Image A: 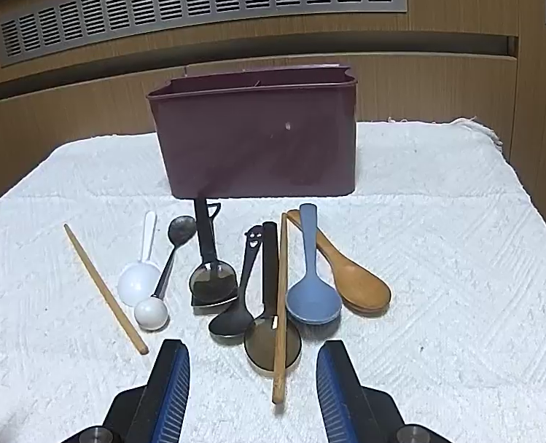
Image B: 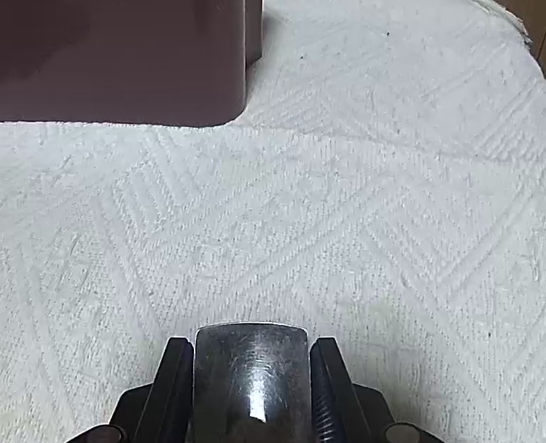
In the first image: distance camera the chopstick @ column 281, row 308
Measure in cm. 27.1 cm.
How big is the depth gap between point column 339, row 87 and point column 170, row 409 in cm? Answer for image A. It's 26.6 cm deeper.
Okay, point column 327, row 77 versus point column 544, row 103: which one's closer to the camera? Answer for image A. Point column 327, row 77 is closest.
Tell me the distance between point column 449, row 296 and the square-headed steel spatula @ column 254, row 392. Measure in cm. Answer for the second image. About 7.4 cm apart.
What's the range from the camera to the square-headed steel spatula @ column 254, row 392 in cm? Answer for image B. That's 10.7 cm.
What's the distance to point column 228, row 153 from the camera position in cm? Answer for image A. Roughly 40.2 cm from the viewpoint.
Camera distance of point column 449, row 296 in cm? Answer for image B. 14.0 cm, roughly.
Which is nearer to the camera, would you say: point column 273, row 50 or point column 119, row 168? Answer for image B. It looks like point column 119, row 168 is nearer.
